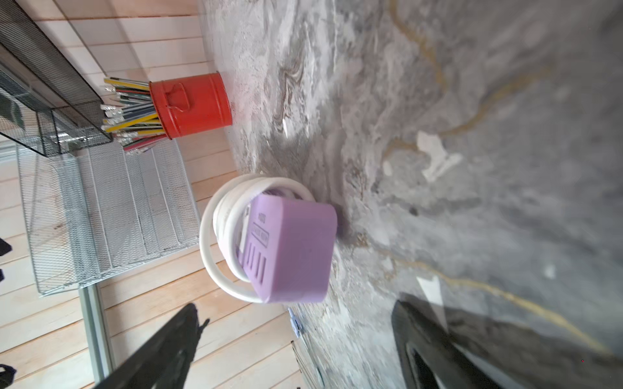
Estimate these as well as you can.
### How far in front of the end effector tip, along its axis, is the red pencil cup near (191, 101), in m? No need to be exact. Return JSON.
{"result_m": 0.32}

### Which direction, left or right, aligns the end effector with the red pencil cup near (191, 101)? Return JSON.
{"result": "left"}

